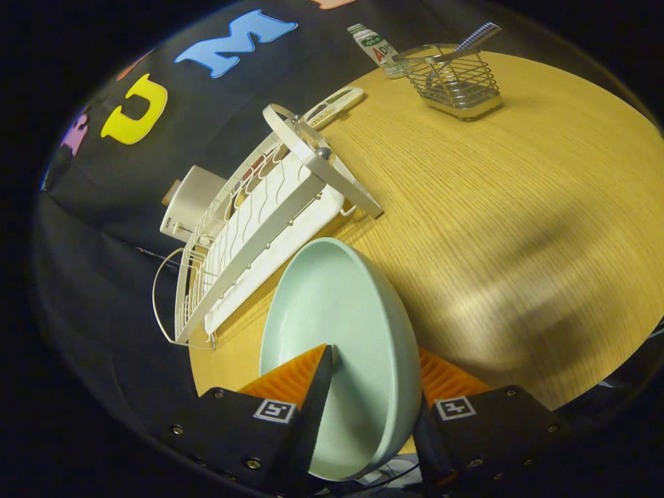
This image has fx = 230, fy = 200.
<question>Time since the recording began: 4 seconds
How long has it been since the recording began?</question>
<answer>4 seconds</answer>
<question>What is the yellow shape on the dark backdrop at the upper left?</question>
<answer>It is a yellow letter U.</answer>
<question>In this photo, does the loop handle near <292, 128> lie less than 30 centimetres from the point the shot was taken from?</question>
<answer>yes</answer>
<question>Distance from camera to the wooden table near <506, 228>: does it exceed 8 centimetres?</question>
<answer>yes</answer>
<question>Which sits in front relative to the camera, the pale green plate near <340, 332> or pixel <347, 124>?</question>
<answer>the pale green plate near <340, 332></answer>
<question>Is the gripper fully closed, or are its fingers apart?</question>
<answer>The gripper is open, with its fingers apart.</answer>
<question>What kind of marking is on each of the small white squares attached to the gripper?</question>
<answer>Each square has a black-and-white, code-like marker pattern.</answer>
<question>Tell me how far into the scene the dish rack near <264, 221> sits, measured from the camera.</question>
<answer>16.6 centimetres</answer>
